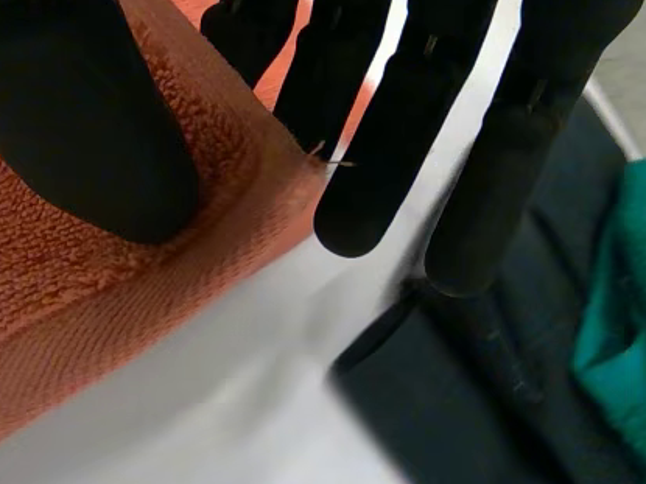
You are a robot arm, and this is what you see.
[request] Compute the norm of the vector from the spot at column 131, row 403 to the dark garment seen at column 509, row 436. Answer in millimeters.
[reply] 147 millimeters
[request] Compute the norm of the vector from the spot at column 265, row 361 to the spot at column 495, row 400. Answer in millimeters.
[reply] 94 millimeters
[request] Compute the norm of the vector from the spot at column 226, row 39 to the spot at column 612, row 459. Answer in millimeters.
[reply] 219 millimeters
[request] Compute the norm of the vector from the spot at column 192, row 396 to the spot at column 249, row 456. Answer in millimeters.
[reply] 29 millimeters
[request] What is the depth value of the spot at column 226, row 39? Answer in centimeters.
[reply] 13.1 centimeters
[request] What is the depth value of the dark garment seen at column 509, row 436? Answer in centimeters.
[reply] 24.2 centimeters
